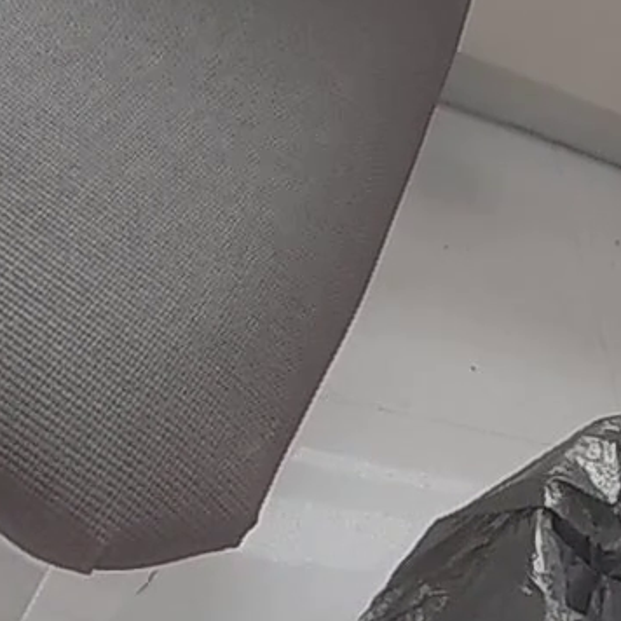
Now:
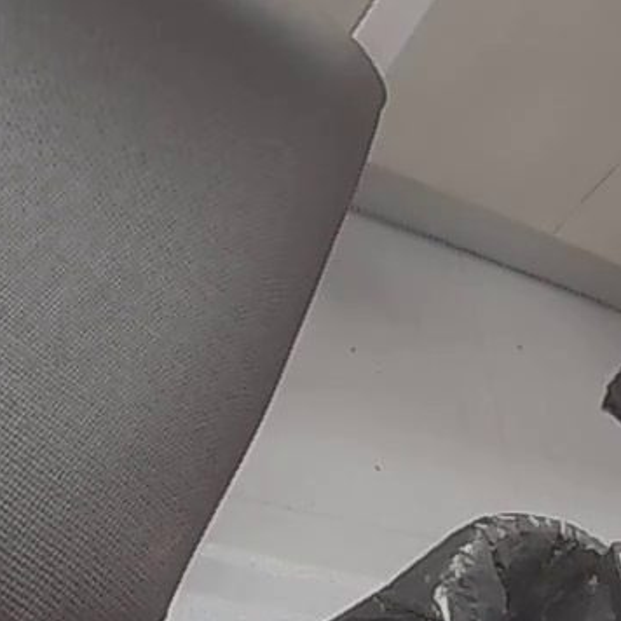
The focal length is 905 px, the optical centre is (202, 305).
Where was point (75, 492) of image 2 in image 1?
[155, 386]
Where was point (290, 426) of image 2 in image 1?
[383, 325]
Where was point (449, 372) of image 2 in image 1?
[545, 269]
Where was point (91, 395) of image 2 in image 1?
[171, 281]
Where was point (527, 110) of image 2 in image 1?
out of view
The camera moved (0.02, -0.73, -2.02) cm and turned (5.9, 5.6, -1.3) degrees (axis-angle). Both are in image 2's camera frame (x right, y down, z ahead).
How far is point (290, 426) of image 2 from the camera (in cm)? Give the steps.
Same point in image 1: (383, 325)
Lens distortion: small
Corrected for the turn = (383, 325) rotated by (-5.9, -5.6, 1.3) degrees = (292, 421)
Parallax in y = 421 - 426 = -5 px, too small to triangulate
Depth ~ 88.6 cm
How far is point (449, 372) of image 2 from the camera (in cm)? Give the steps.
Same point in image 1: (545, 269)
Lens distortion: too large to triangulate
Depth ~ 104.0 cm
